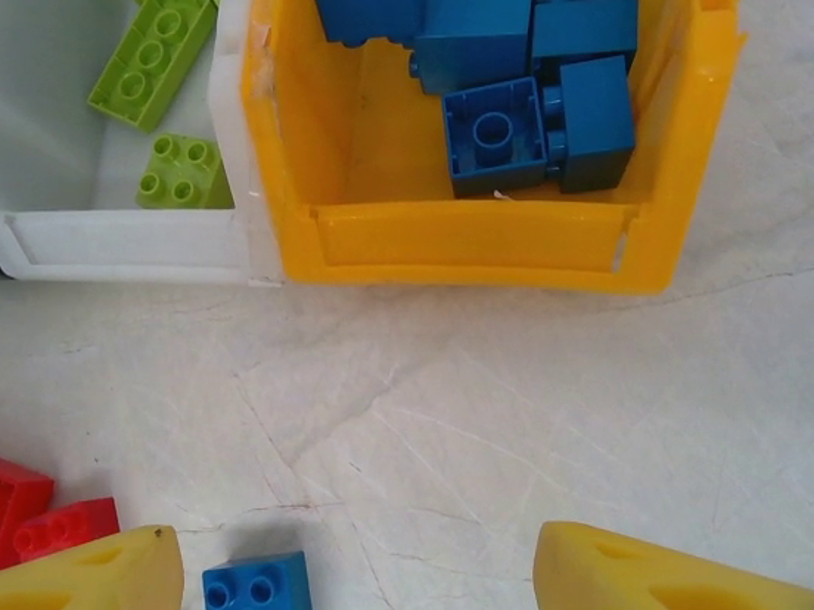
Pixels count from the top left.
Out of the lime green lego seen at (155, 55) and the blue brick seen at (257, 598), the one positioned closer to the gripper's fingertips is the blue brick.
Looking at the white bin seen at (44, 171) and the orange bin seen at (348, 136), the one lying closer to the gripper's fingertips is the orange bin.
